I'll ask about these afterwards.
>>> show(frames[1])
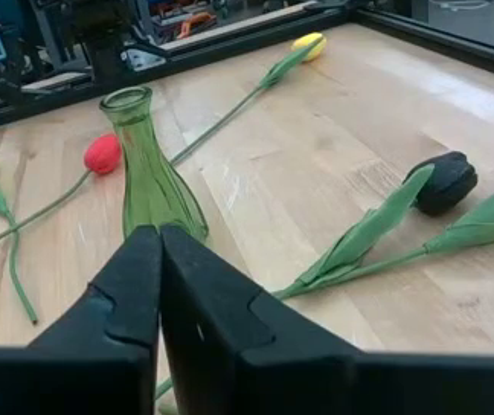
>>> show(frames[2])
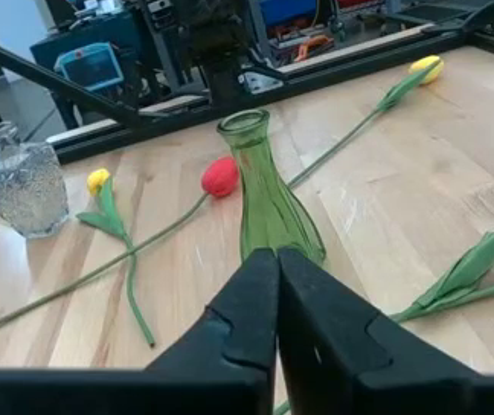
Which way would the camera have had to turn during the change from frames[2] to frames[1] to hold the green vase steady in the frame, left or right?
left
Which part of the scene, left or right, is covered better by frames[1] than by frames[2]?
right
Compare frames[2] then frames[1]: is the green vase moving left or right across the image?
left
